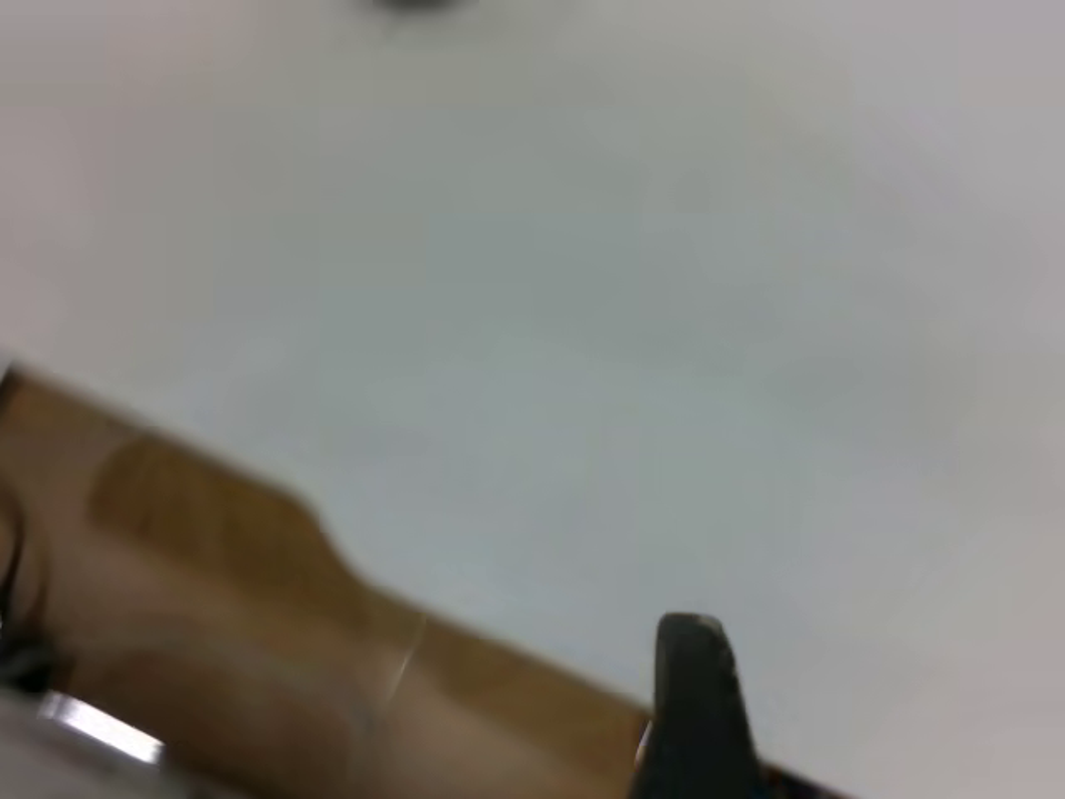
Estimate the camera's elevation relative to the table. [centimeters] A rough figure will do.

48

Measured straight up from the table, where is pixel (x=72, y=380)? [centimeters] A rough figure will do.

0

